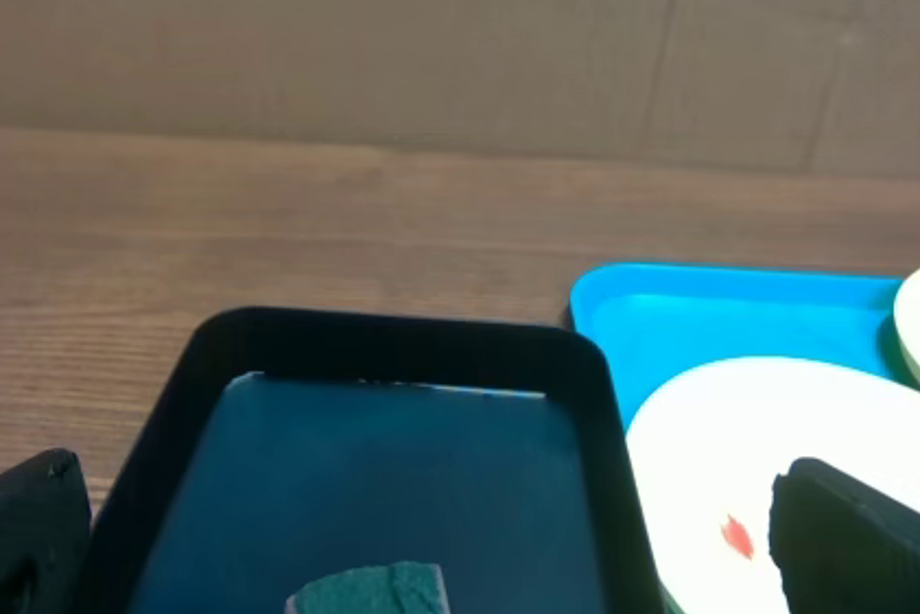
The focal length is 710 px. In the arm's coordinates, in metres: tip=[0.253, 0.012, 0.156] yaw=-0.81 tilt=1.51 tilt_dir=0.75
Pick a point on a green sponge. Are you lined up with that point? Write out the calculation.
Green sponge: at (374, 597)
Going straight down, the gripper lands: below the image
Gap right in the image ≈ -0.009 m
Gap up in the image ≈ 0.072 m
Image right, in the arm's axes = (cos(yaw), sin(yaw)) = (cos(-0.81), sin(-0.81)) = (0.689, -0.724)
Image up, in the arm's axes = (-sin(yaw), cos(yaw)) = (0.724, 0.689)
Move = gap right × image right + gap up × image up = -0.009 × (0.689, -0.724) + 0.072 × (0.724, 0.689) = (0.046, 0.056) m
Goal = tip + move = (0.253, 0.012) + (0.046, 0.056) = (0.299, 0.068) m
Length of the move = √(0.046² + 0.056²) = 0.072 m
Lined up (within 0.02 m)? 0.072 ≥ 0.02, so no
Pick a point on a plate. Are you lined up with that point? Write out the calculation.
Plate: at (759, 411)
Going straight down, the gripper lands: below the image
Gap right in the image ≈ 0.162 m
Gap up in the image ≈ 0.179 m
Image right, in the arm's axes = (cos(yaw), sin(yaw)) = (cos(-0.81), sin(-0.81)) = (0.689, -0.724)
Image up, in the arm's axes = (-sin(yaw), cos(yaw)) = (0.724, 0.689)
Move = gap right × image right + gap up × image up = 0.162 × (0.689, -0.724) + 0.179 × (0.724, 0.689) = (0.241, 0.006) m
Goal = tip + move = (0.253, 0.012) + (0.241, 0.006) = (0.494, 0.018) m
Length of the move = √(0.241² + 0.006²) = 0.241 m
Lined up (within 0.02 m)? 0.241 ≥ 0.02, so no
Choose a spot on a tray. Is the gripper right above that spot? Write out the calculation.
Tray: at (676, 315)
Going straight down, the gripper lands: below the image
Gap right in the image ≈ 0.152 m
Gap up in the image ≈ 0.272 m
Image right, in the arm's axes = (cos(yaw), sin(yaw)) = (cos(-0.81), sin(-0.81)) = (0.689, -0.724)
Image up, in the arm's axes = (-sin(yaw), cos(yaw)) = (0.724, 0.689)
Move = gap right × image right + gap up × image up = 0.152 × (0.689, -0.724) + 0.272 × (0.724, 0.689) = (0.302, 0.077) m
Goal = tip + move = (0.253, 0.012) + (0.302, 0.077) = (0.555, 0.089) m
Length of the move = √(0.302² + 0.077²) = 0.312 m
Lined up (within 0.02 m)? 0.312 ≥ 0.02, so no
